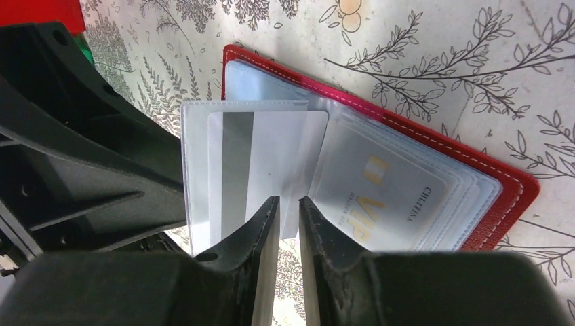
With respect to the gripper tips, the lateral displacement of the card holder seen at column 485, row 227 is 3 in right.
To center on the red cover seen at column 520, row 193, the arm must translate right.
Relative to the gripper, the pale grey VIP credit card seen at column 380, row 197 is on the right.
